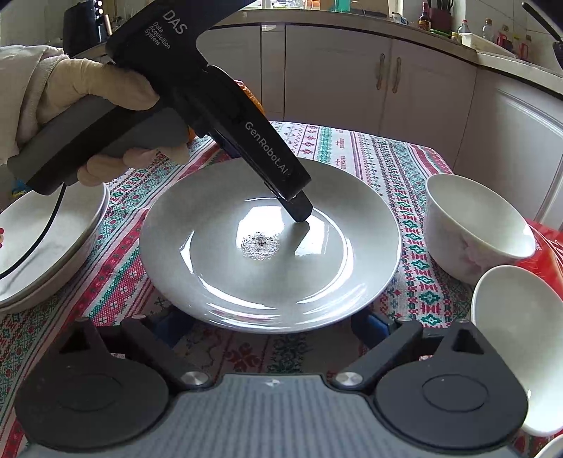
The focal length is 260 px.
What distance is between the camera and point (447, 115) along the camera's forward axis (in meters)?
0.779

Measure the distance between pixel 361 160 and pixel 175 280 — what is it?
0.288 meters

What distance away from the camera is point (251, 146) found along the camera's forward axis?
132 mm

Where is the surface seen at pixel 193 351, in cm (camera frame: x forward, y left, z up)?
(13.7, 4.6, -6.3)

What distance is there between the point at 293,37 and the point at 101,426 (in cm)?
101.9

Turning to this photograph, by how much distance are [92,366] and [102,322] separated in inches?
4.52

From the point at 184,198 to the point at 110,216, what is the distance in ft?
0.366

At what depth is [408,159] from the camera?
0.347 m

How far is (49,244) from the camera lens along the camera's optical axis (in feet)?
0.647

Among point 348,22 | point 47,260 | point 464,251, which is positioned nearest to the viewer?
point 464,251

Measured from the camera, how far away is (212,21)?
99 mm

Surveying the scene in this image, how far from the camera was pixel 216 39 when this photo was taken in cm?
74.1

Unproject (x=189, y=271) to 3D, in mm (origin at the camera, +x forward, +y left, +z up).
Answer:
(157, 52, -18)

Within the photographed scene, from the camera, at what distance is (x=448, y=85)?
696mm

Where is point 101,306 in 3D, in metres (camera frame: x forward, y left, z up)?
(0.154, 0.122, -0.046)

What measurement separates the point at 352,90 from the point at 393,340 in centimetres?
98.0

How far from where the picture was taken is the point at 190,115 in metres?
0.136

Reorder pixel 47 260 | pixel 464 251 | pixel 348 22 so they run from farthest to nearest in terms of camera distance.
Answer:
1. pixel 348 22
2. pixel 47 260
3. pixel 464 251

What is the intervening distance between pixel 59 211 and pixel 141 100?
0.212 m

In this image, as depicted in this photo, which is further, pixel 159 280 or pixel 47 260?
pixel 47 260

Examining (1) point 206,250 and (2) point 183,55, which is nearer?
(2) point 183,55

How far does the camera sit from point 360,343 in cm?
14.2

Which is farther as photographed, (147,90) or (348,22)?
(348,22)
